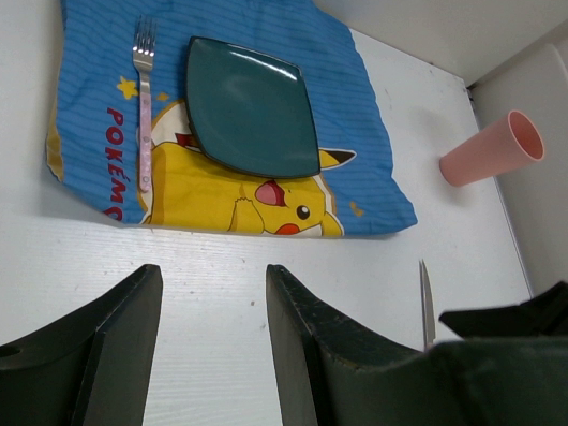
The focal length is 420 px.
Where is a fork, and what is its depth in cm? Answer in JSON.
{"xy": [145, 31], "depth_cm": 47.9}
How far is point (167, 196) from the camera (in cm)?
43.0
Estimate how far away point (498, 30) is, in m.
0.762
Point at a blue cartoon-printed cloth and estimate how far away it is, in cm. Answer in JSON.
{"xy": [257, 8], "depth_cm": 56.5}
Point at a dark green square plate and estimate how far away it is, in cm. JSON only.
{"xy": [250, 115], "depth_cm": 50.7}
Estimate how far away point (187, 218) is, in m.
0.428
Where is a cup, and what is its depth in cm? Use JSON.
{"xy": [507, 145], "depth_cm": 60.8}
